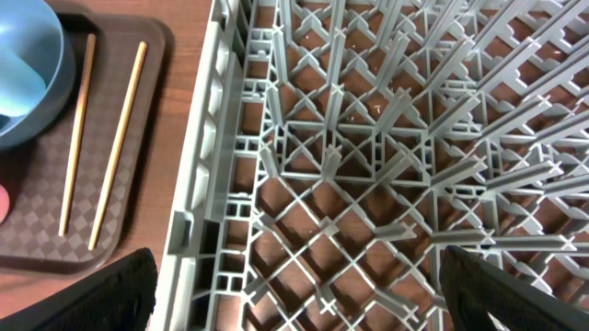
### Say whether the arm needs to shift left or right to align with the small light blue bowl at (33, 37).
I'd say left.

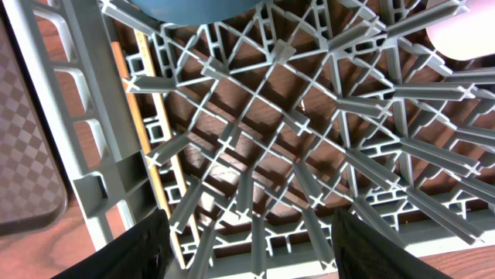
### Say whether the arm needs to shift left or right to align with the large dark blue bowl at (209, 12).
I'd say left.

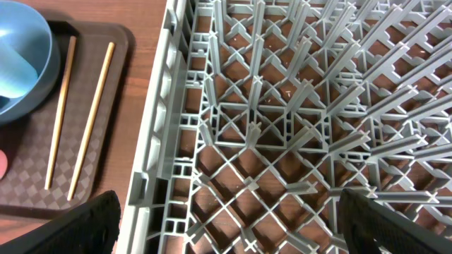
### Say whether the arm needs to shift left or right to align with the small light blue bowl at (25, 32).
I'd say left.

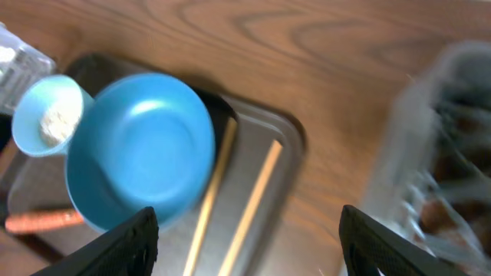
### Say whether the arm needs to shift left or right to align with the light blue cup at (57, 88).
I'd say left.

